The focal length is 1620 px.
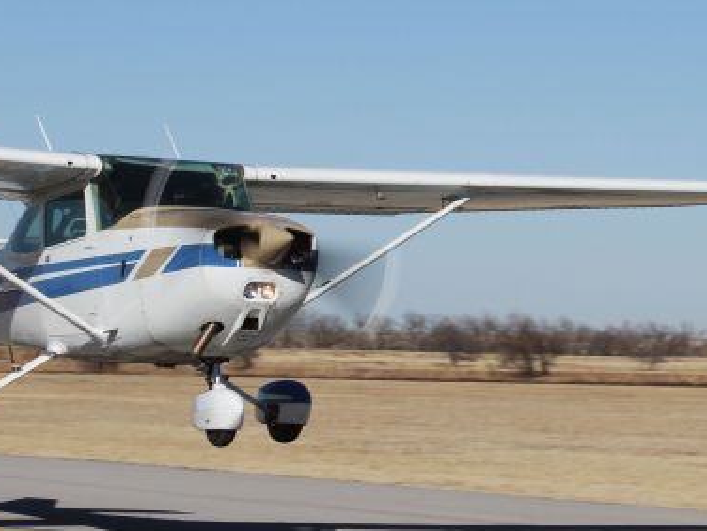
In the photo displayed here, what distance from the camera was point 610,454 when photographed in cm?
2872

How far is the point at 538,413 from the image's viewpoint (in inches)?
1698

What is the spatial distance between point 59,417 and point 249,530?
23.6 metres

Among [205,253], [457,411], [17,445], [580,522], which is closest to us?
[205,253]

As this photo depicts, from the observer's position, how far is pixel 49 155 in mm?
13624

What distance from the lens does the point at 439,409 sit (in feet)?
147

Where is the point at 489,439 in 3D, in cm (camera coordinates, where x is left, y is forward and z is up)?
(-271, 3246, -347)

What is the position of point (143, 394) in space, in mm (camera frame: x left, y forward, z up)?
(6638, 51085, -4081)

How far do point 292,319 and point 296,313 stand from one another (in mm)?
95

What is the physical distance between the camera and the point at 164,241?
12.9 metres

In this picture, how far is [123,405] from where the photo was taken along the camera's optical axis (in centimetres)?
4400

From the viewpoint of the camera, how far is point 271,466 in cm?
2421

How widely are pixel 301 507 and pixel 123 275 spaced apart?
516 cm

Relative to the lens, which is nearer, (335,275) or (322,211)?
(335,275)

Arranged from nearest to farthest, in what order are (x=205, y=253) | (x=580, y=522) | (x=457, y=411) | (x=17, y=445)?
(x=205, y=253) < (x=580, y=522) < (x=17, y=445) < (x=457, y=411)

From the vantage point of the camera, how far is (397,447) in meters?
29.5

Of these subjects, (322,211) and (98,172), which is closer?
(98,172)

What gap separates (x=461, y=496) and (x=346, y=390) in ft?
121

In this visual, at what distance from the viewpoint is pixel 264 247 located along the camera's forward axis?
12.3 metres

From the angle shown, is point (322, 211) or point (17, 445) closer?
point (322, 211)

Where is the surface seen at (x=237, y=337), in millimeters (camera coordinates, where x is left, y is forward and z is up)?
(906, 12670, -567)

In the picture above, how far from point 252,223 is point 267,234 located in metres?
0.17

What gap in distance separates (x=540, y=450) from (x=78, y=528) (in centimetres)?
1531
